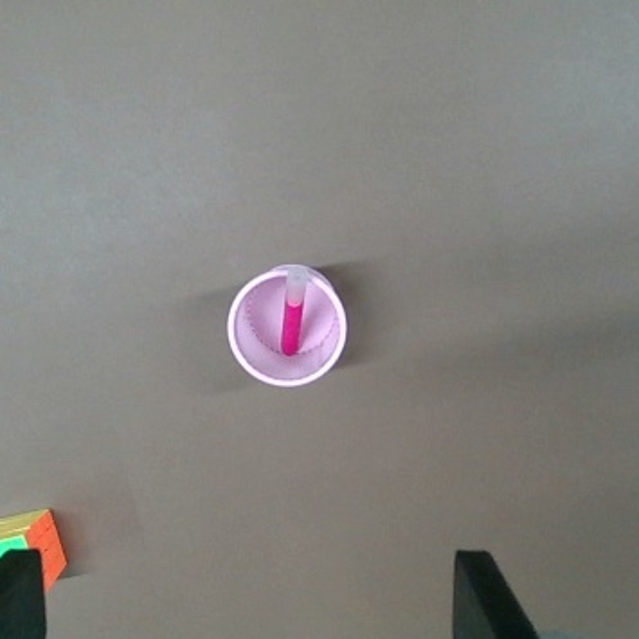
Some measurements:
what in-plane offset gets the end effector aligned with the pale pink cup at pixel (288, 326) in the wrist cam view
Give it in centimetres. Roughly is fine. Reply in plain English.

Adjust 1cm right and 3cm up.

Teleop check — nudging the hand 20cm forward, would it still be short of the pale pink cup at pixel (288, 326)? Reply YES or NO.

YES

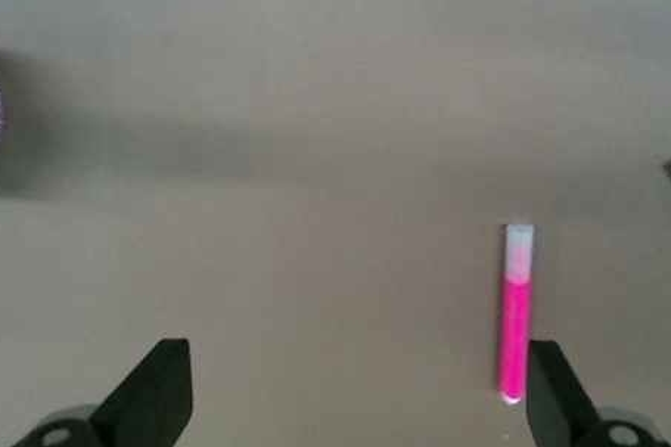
Teleop check — nudging the hand 40cm forward, would it still be short of the pink marker? Reply YES or NO.

NO

